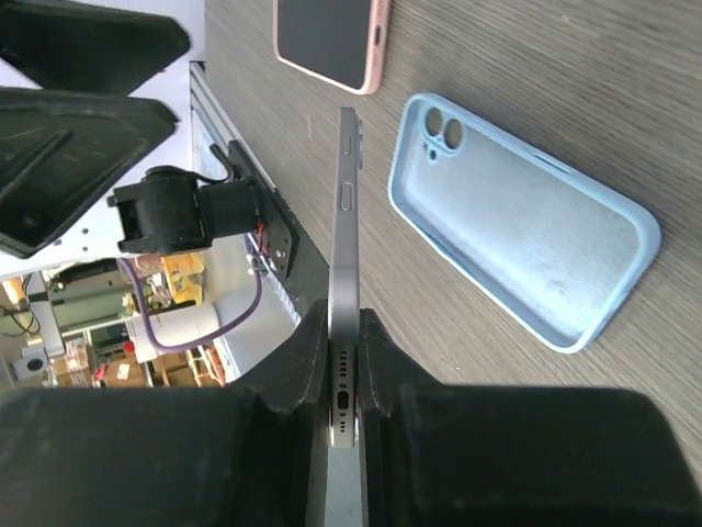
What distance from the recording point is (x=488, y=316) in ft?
0.806

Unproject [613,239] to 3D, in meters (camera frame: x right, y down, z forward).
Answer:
(0.106, -0.009, 0.173)

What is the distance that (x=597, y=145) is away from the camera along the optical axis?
174 millimetres

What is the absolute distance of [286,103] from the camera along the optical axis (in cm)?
41.0

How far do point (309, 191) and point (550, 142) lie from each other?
25.3cm

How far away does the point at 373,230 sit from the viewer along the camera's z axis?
329 millimetres

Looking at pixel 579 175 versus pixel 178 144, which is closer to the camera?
pixel 579 175

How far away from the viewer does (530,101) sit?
0.642 ft

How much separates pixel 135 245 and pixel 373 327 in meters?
0.382

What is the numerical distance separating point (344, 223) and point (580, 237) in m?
0.115

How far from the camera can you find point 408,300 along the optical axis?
31.0 cm

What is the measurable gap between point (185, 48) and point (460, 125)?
0.479ft

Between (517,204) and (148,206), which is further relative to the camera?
(148,206)

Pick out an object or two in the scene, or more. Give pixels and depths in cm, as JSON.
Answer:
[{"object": "case", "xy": [527, 242], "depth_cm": 20.9}, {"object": "phone", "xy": [348, 220], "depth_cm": 13.1}]

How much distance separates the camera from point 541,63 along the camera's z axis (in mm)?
187

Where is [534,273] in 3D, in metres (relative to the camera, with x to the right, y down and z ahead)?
(0.089, 0.005, 0.210)

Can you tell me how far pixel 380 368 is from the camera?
89mm

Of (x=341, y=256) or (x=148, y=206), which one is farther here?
(x=148, y=206)
